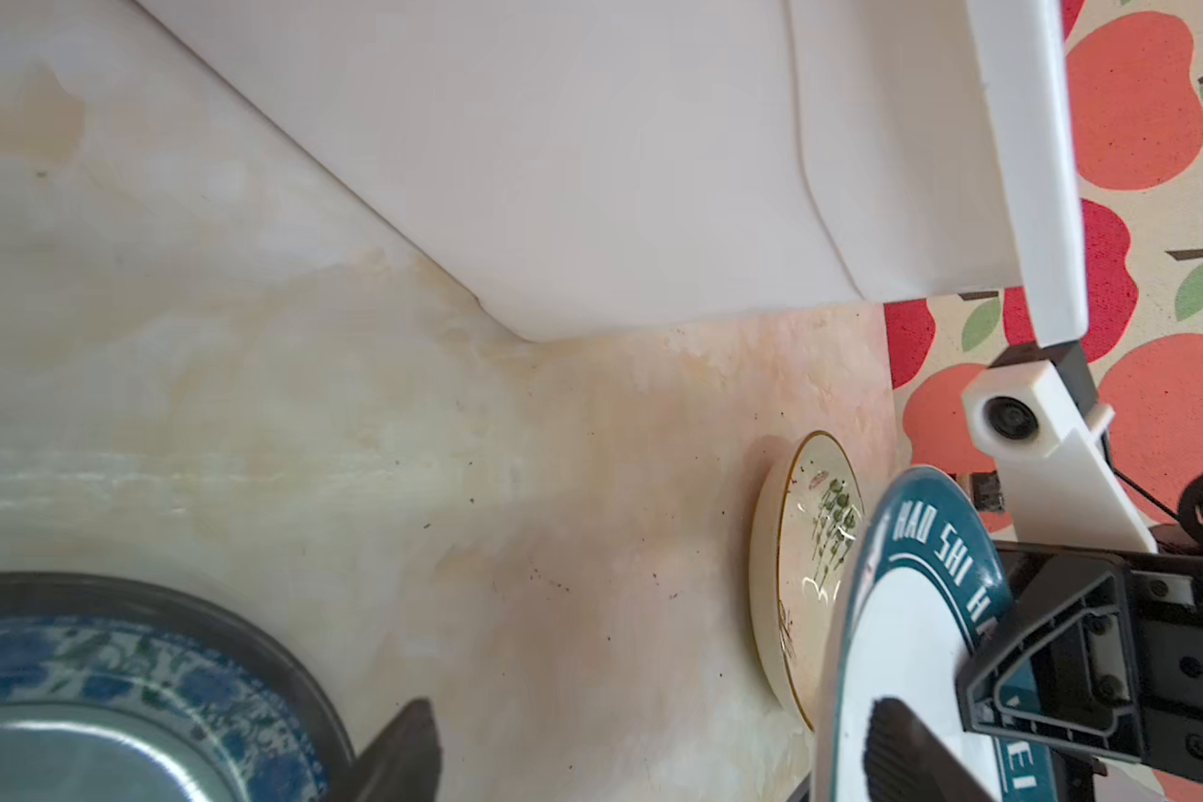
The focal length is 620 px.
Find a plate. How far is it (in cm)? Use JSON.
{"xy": [807, 507], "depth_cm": 44.4}
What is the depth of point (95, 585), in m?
0.119
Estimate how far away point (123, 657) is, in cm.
12.3
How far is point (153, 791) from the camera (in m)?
0.127
